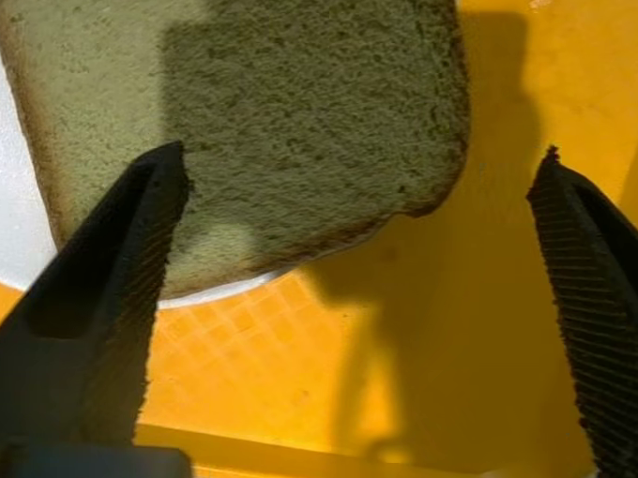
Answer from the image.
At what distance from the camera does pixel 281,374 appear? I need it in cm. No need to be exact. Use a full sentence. From where the picture was taken, pixel 281,374 is about 24 cm away.
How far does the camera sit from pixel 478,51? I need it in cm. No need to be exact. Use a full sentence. The camera sees pixel 478,51 at a depth of 21 cm.
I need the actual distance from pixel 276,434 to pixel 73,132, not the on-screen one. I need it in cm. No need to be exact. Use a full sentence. A string stretched from pixel 276,434 to pixel 73,132 would measure 15 cm.
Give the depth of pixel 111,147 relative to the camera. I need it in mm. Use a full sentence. The distance between the lens and pixel 111,147 is 164 mm.
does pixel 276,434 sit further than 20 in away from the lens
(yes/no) no
